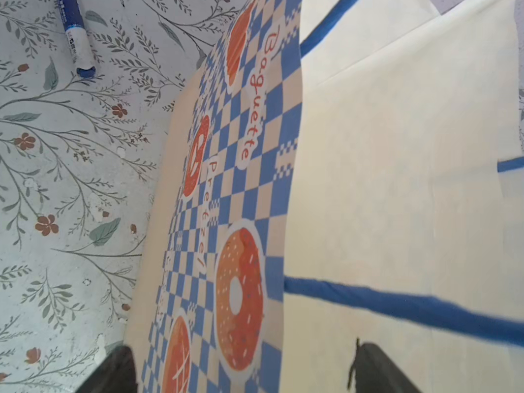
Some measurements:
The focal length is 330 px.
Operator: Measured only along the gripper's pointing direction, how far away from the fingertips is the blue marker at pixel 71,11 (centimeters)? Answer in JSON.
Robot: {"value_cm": 30.3}
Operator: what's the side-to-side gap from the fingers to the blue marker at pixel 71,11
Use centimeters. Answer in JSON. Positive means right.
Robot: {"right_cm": -17.2}
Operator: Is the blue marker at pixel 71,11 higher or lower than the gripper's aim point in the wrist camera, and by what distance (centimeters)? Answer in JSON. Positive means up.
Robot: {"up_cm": 7.7}
